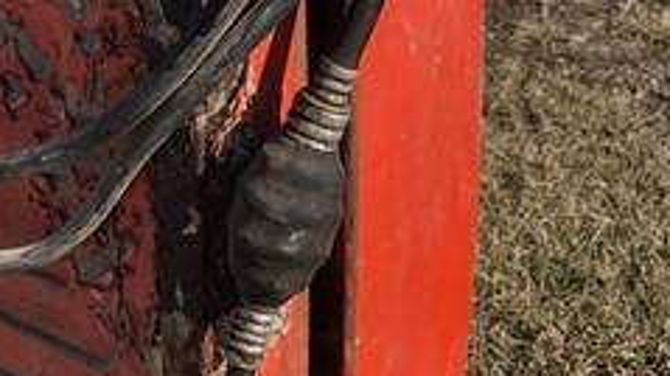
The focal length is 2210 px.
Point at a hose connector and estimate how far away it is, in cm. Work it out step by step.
Pixel: (292, 197)
Opposite edges: (256, 307), (335, 63)
Size in pixels = sqrt((335 - 256)^2 + (307 - 63)^2) = 256 px
Actual size ≈ 12.0 cm
Distance = focal length * actual size / size in pixels = 2210 * 12.0 / 256 = 103.6 cm
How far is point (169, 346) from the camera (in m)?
1.119
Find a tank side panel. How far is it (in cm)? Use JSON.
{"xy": [416, 155], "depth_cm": 116.4}
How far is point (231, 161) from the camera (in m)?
1.076
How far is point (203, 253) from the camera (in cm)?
109.0
